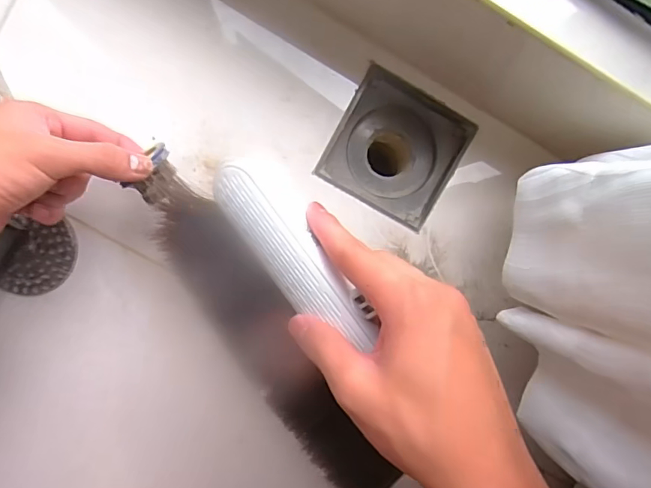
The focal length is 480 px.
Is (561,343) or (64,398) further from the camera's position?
(64,398)

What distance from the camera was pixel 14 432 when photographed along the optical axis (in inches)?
15.49

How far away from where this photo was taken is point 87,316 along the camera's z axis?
0.39 m

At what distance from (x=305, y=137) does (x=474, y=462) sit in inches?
10.85

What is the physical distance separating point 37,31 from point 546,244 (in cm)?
40.2

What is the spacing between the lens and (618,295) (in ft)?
0.72

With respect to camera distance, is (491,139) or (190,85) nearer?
(190,85)

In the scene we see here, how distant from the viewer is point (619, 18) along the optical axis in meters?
0.28

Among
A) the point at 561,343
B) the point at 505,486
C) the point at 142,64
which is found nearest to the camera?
the point at 505,486

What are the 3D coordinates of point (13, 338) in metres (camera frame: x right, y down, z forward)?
(-0.255, 0.078, 0.384)

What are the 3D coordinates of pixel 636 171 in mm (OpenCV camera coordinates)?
(145, -34, 226)

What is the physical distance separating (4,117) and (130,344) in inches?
7.67

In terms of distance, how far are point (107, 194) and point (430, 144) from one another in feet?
0.88

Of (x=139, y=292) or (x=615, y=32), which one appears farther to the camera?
(x=139, y=292)

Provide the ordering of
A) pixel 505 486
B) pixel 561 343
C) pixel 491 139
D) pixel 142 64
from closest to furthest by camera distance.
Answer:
pixel 505 486 → pixel 561 343 → pixel 142 64 → pixel 491 139

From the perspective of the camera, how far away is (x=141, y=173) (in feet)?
1.02

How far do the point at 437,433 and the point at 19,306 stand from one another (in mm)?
346

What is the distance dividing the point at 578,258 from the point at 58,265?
1.212 feet

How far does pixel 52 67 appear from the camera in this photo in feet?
1.24

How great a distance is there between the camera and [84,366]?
0.39 metres

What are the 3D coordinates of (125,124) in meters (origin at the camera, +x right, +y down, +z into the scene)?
(-0.159, -0.095, 0.382)

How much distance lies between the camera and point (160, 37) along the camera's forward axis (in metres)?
0.39

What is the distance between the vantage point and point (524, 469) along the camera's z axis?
20.4 cm
